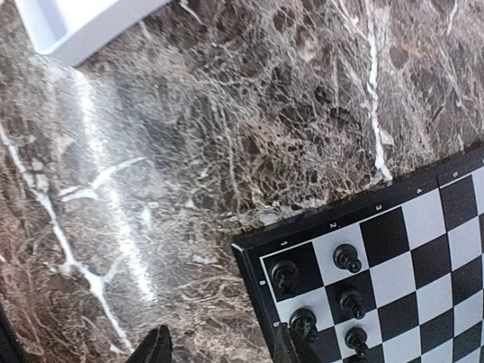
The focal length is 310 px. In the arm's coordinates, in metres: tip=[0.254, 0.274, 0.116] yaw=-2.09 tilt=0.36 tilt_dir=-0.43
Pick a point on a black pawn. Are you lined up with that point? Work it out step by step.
Black pawn: pixel (345, 257)
Spot straight below the gripper: (229, 252)
Gap right in the picture ≈ 0.068 m
Gap up in the picture ≈ 0.003 m
Picture right, in the arm's axes = (cos(yaw), sin(yaw)) = (cos(-2.09), sin(-2.09)) = (-0.496, -0.868)
Picture up, in the arm's axes = (-sin(yaw), cos(yaw)) = (0.868, -0.496)
Move = gap right * picture right + gap up * picture up = 0.068 * (-0.496, -0.868) + 0.003 * (0.868, -0.496) = (-0.031, -0.061) m
Target = tip + move = (0.254, 0.274) + (-0.031, -0.061) = (0.223, 0.213) m
Length of the move = sqrt((-0.031)^2 + (-0.061)^2) = 0.068 m
Lined up (within 0.02 m)? 0.068 >= 0.02, so no
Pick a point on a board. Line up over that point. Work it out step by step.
Board: pixel (433, 239)
Spot straight below the gripper: (229, 252)
Gap right in the picture ≈ 0.138 m
Gap up in the picture ≈ 0.009 m
Picture right, in the arm's axes = (cos(yaw), sin(yaw)) = (cos(-2.09), sin(-2.09)) = (-0.496, -0.868)
Picture up, in the arm's axes = (-sin(yaw), cos(yaw)) = (0.868, -0.496)
Move = gap right * picture right + gap up * picture up = 0.138 * (-0.496, -0.868) + 0.009 * (0.868, -0.496) = (-0.061, -0.124) m
Target = tip + move = (0.254, 0.274) + (-0.061, -0.124) = (0.193, 0.150) m
Length of the move = sqrt((-0.061)^2 + (-0.124)^2) = 0.138 m
Lined up to begin with (within 0.02 m)? 0.138 >= 0.02, so no
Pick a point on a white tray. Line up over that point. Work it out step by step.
White tray: pixel (73, 10)
Spot straight below the gripper: (229, 252)
Gap right in the picture ≈ -0.113 m
Gap up in the picture ≈ 0.174 m
Picture right, in the arm's axes = (cos(yaw), sin(yaw)) = (cos(-2.09), sin(-2.09)) = (-0.496, -0.868)
Picture up, in the arm's axes = (-sin(yaw), cos(yaw)) = (0.868, -0.496)
Move = gap right * picture right + gap up * picture up = -0.113 * (-0.496, -0.868) + 0.174 * (0.868, -0.496) = (0.207, 0.012) m
Target = tip + move = (0.254, 0.274) + (0.207, 0.012) = (0.461, 0.286) m
Length of the move = sqrt(0.207^2 + 0.012^2) = 0.207 m
Lined up to begin with (within 0.02 m)? 0.207 >= 0.02, so no
